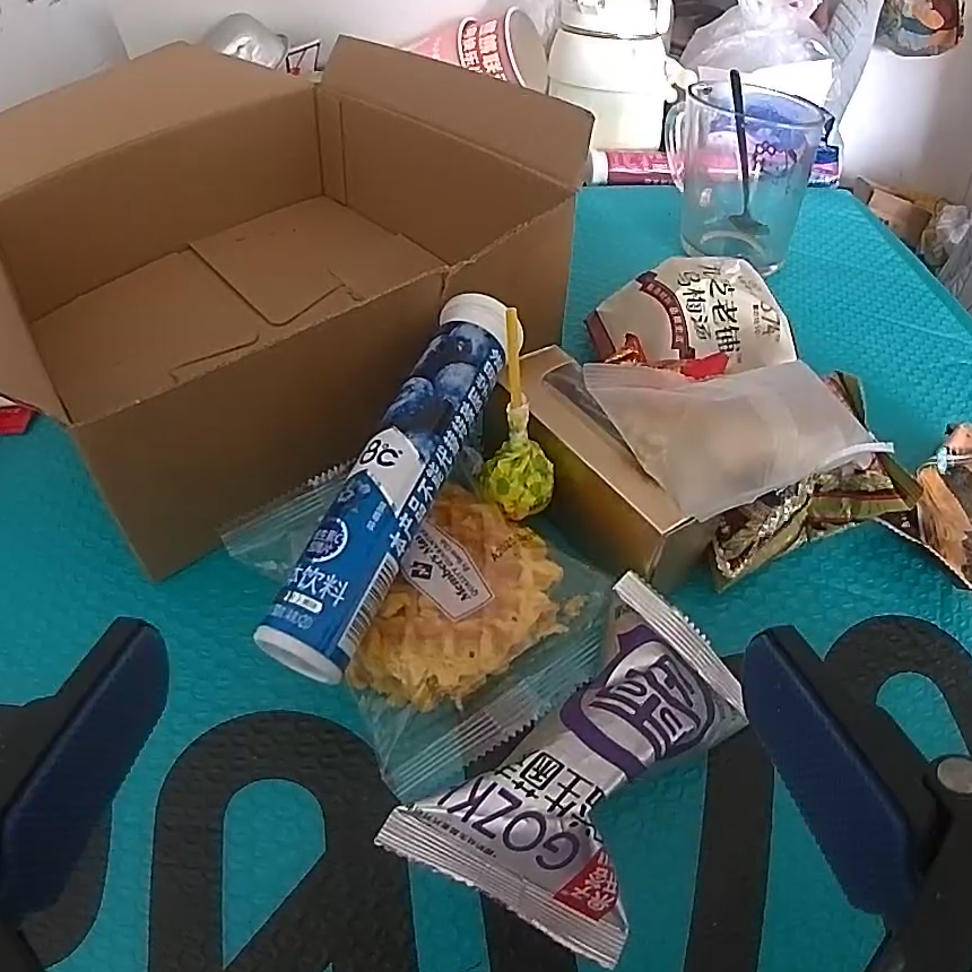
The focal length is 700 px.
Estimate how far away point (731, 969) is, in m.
0.143
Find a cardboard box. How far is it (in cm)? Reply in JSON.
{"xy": [610, 506], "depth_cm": 22.9}
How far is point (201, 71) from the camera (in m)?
0.460
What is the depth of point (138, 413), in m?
0.205
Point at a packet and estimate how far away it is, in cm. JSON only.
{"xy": [510, 832], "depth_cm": 14.0}
